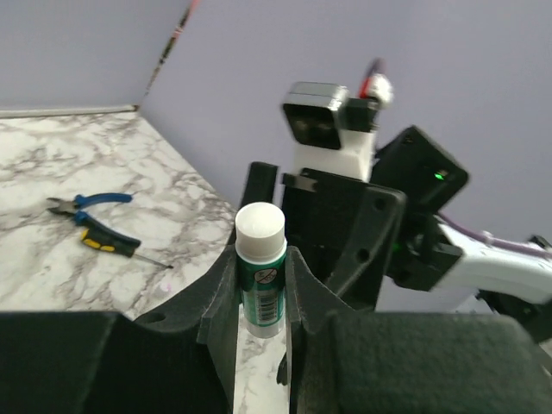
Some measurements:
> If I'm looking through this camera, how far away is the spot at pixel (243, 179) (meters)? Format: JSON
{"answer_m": 0.877}
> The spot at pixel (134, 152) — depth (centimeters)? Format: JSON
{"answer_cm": 76.1}
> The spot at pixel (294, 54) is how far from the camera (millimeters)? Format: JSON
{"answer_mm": 741}
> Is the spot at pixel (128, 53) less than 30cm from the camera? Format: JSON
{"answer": false}
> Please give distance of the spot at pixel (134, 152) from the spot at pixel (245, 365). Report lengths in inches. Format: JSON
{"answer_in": 20.3}
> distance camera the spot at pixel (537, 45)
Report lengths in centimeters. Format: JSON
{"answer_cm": 58.9}
